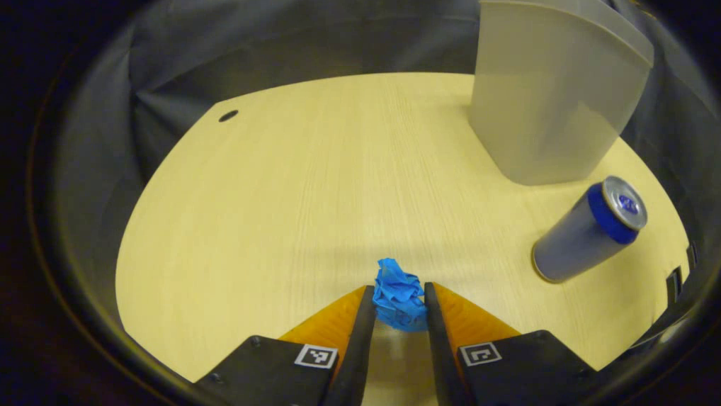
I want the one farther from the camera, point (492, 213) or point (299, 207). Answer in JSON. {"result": "point (299, 207)"}
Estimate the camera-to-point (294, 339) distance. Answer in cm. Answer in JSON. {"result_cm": 8.0}
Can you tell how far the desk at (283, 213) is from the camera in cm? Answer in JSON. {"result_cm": 25.6}
